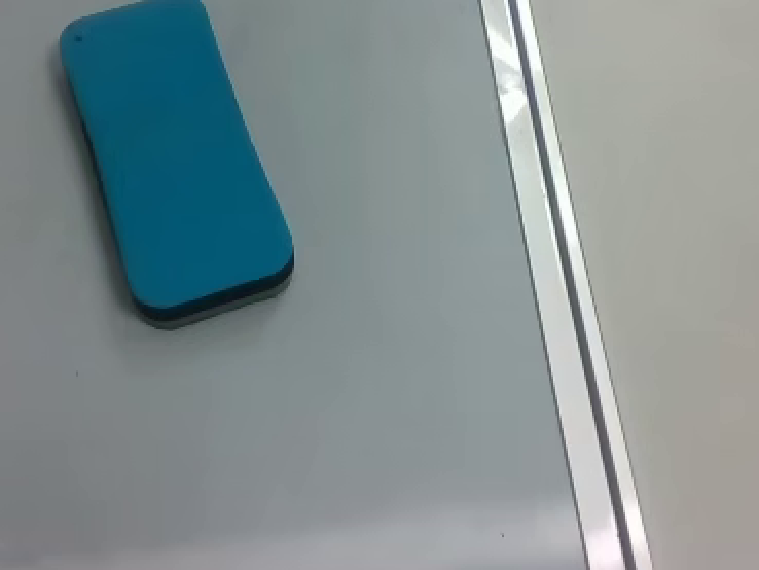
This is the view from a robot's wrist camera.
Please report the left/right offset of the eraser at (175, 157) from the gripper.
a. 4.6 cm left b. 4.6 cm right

a

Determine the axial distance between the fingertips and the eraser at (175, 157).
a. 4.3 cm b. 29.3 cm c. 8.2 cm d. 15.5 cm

b

